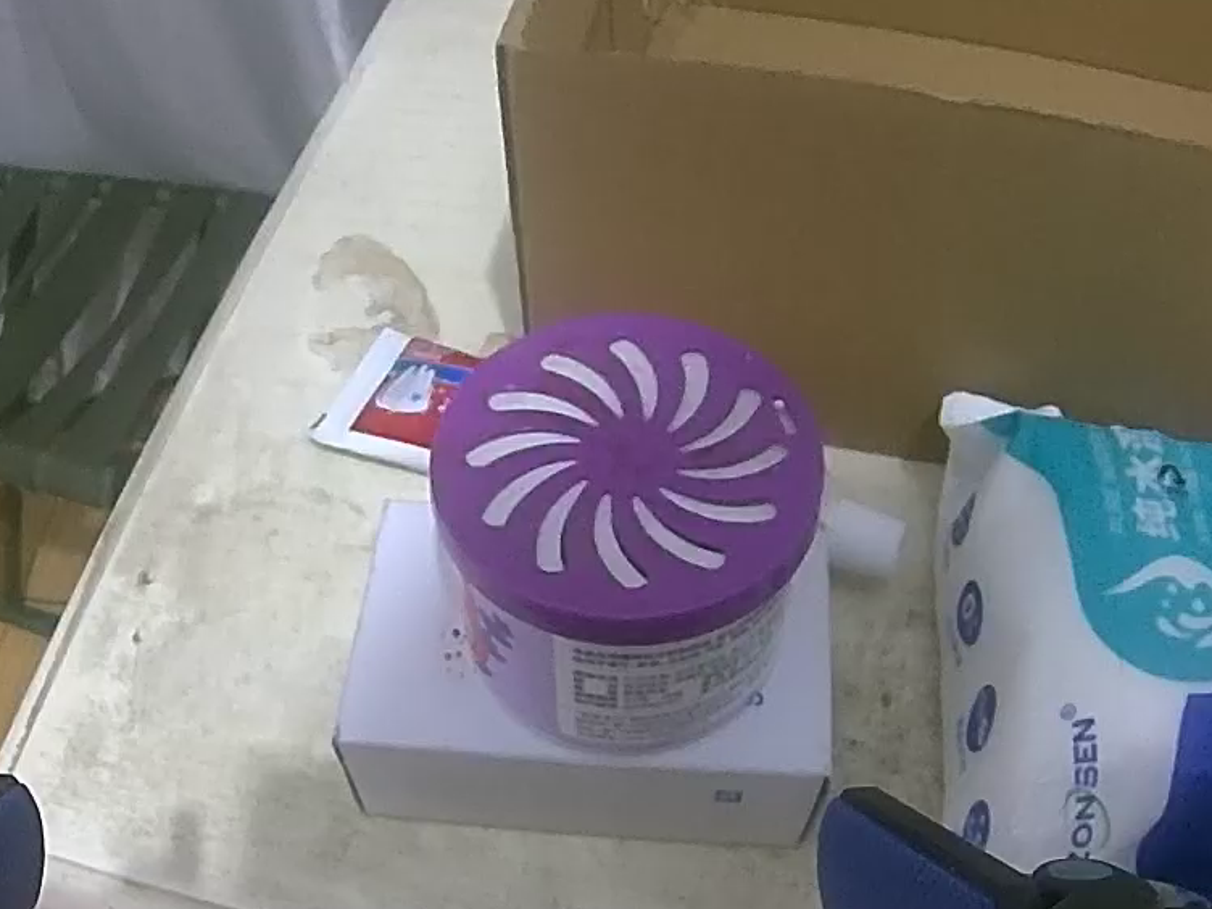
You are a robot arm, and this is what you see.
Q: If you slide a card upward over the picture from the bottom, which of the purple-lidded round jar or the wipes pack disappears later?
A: the purple-lidded round jar
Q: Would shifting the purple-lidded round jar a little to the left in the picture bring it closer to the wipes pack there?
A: no
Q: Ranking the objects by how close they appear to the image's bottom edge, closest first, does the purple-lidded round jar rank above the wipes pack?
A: no
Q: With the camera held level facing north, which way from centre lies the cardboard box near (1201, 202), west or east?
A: east
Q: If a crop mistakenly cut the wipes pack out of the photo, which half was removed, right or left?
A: right
